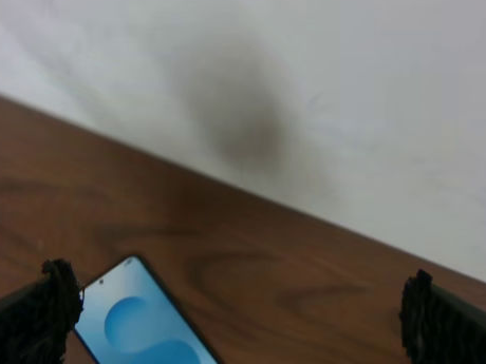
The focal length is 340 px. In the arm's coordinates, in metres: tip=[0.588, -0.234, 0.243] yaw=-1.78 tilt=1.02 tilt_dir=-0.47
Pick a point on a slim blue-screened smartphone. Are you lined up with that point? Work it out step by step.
Slim blue-screened smartphone: pixel (134, 330)
Spot straight below the gripper: (129, 340)
Gap right in the image ≈ 0.002 m
Gap up in the image ≈ 0.008 m
Image right, in the arm's axes = (cos(yaw), sin(yaw)) = (cos(-1.78), sin(-1.78)) = (-0.208, -0.978)
Image up, in the arm's axes = (-sin(yaw), cos(yaw)) = (0.978, -0.208)
Move = gap right × image right + gap up × image up = 0.002 × (-0.208, -0.978) + 0.008 × (0.978, -0.208) = (0.007, -0.004) m
Target = tip + move = (0.588, -0.234) + (0.007, -0.004) = (0.595, -0.238) m
Distance to move = √(0.007² + (-0.004)²) = 0.008 m
Lined up (within 0.02 m)? 0.008 < 0.02, so yes
